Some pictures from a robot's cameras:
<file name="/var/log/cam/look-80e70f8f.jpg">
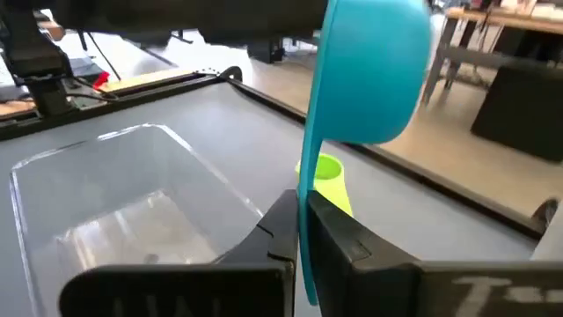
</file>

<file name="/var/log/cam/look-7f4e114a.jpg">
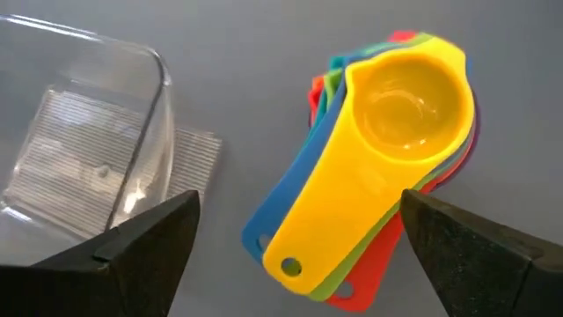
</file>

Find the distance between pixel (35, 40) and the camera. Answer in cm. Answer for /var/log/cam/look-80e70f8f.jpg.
47.5 centimeters.
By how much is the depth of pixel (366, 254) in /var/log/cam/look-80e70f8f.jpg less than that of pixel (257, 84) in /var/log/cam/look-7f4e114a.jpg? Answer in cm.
17.7 centimeters.
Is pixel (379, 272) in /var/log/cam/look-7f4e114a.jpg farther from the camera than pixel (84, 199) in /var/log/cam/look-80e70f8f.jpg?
Nope.
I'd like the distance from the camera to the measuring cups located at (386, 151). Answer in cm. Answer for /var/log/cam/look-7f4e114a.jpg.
13.4 centimeters.
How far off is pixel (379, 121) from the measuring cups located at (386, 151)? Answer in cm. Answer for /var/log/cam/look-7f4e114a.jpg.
1.6 centimeters.
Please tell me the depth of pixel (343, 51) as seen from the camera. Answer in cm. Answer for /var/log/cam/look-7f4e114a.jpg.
22.8 centimeters.
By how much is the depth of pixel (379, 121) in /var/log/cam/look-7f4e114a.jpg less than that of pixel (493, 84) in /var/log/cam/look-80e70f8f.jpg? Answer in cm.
203.5 centimeters.
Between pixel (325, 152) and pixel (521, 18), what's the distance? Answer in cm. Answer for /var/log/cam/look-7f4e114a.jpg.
19.0 centimeters.
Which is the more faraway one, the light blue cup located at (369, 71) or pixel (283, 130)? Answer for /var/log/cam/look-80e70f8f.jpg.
Pixel (283, 130).
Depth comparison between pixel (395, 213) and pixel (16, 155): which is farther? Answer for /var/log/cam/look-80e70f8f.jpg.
Pixel (16, 155).
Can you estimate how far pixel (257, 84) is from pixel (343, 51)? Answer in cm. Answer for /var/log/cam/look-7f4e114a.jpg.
7.4 centimeters.
